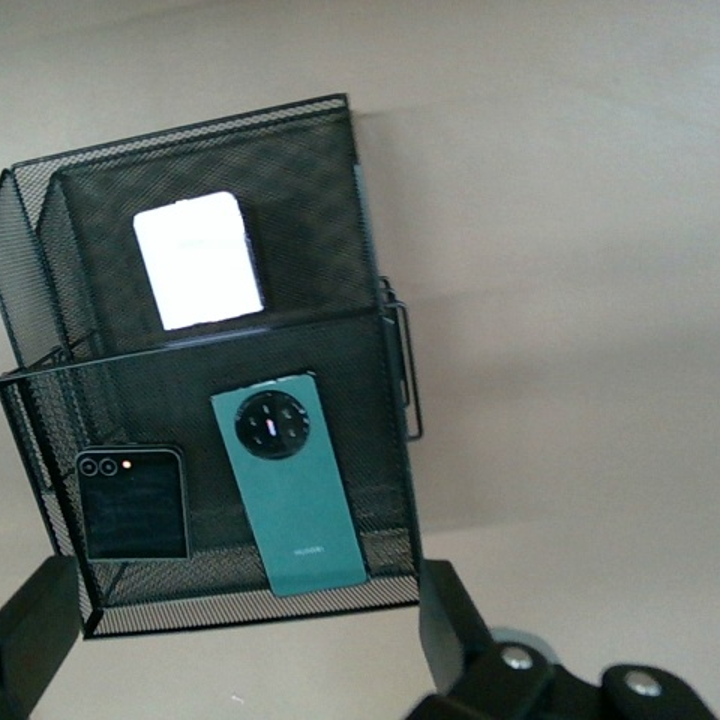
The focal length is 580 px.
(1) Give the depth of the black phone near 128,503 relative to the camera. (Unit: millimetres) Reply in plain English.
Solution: Somewhere near 393 mm.
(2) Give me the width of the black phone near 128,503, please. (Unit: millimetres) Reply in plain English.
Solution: Around 70 mm across.
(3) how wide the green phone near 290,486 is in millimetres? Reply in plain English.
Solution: My estimate is 67 mm.
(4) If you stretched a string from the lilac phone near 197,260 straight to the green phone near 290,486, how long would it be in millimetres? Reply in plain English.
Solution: Close to 169 mm.
